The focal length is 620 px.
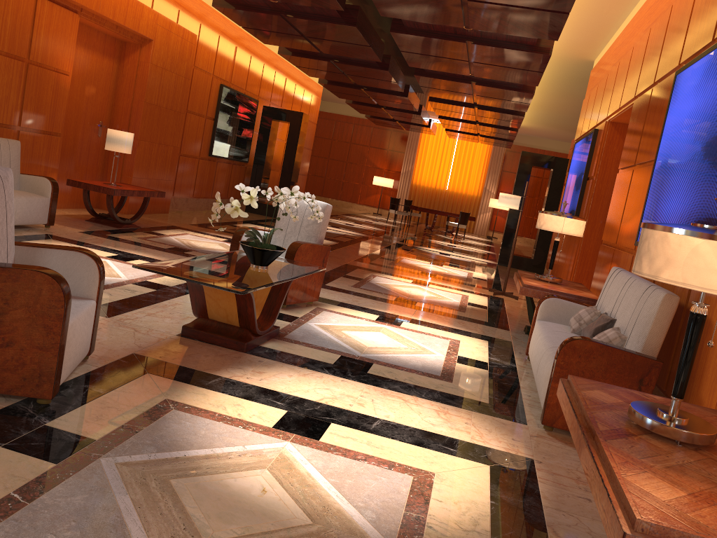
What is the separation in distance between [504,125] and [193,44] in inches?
327

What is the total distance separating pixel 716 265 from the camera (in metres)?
1.81

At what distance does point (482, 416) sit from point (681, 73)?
322cm

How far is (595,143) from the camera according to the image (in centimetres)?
885

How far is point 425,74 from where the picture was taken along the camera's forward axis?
11237 millimetres

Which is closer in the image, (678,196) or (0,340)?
(0,340)

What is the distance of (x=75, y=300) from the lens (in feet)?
10.2

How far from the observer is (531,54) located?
8.22 metres

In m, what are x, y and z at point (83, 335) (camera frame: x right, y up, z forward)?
(-1.35, -0.45, 3.04)

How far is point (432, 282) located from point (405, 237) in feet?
23.6

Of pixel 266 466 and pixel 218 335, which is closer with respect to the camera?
pixel 266 466

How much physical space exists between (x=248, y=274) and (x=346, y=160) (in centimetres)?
2208

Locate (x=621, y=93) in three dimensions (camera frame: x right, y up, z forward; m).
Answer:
(3.24, 1.86, 7.65)

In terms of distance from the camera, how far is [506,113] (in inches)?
542

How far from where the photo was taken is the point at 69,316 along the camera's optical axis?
9.01 ft

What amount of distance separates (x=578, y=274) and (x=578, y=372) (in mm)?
5289

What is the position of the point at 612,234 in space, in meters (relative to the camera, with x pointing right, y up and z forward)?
(2.64, 0.10, 6.45)

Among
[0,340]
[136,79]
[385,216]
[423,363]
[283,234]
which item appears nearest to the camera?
[0,340]

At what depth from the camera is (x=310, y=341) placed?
4.57 metres

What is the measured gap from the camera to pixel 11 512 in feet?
6.41

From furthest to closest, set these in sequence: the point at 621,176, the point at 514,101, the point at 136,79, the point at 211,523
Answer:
the point at 514,101 → the point at 136,79 → the point at 621,176 → the point at 211,523

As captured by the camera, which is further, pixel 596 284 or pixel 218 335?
pixel 596 284

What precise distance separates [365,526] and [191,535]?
63 cm
